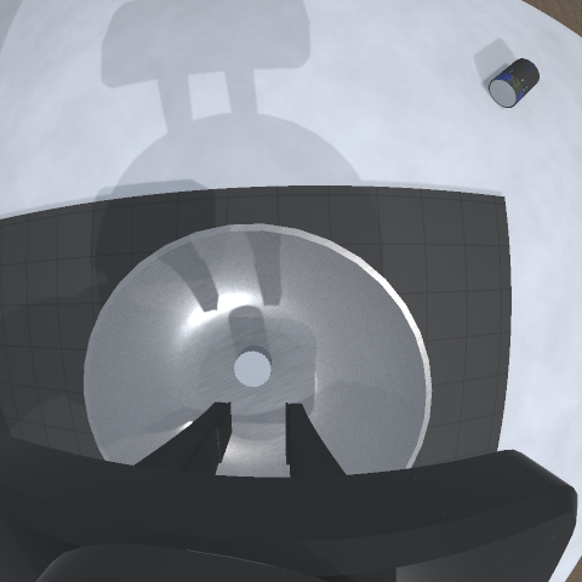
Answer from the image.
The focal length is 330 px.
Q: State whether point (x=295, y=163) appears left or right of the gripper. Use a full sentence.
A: For alignment with point (x=295, y=163), the direction of travel is right.
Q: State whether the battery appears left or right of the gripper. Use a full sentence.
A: For alignment with the battery, the direction of travel is right.
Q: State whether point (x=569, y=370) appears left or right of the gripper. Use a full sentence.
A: For alignment with point (x=569, y=370), the direction of travel is right.
